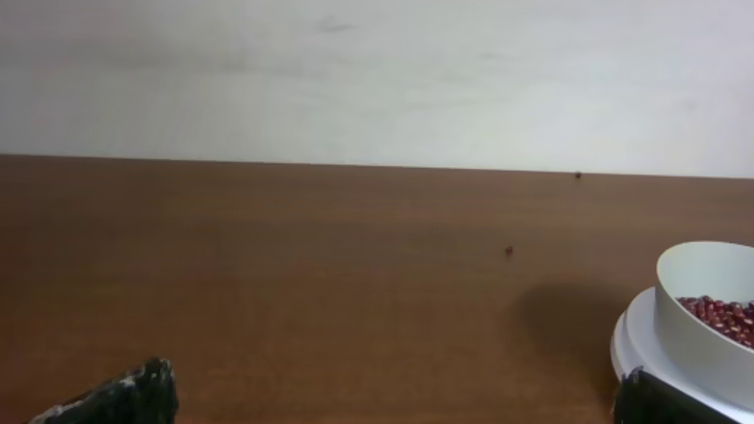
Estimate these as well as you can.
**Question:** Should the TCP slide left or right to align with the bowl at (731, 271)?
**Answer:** right

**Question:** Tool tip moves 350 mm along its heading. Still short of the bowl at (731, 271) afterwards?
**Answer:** nope

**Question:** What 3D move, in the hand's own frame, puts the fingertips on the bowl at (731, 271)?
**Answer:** right by 227 mm; down by 99 mm; forward by 207 mm

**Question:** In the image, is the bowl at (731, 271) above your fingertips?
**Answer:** yep

